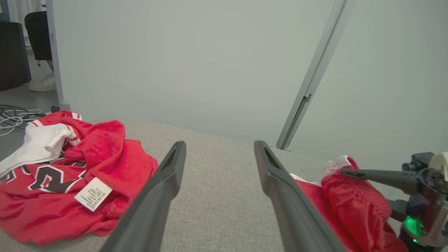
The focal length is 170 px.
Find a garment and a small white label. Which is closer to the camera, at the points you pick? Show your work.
Garment: at (41, 152), depth ≈ 22.0 cm
Small white label: at (91, 196), depth ≈ 17.9 cm
Compare the depths: 17.9 < 22.0
Closer: small white label
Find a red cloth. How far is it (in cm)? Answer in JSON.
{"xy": [44, 217], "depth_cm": 15.7}
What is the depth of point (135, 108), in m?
0.70
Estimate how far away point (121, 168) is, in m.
0.22
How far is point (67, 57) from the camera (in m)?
0.61
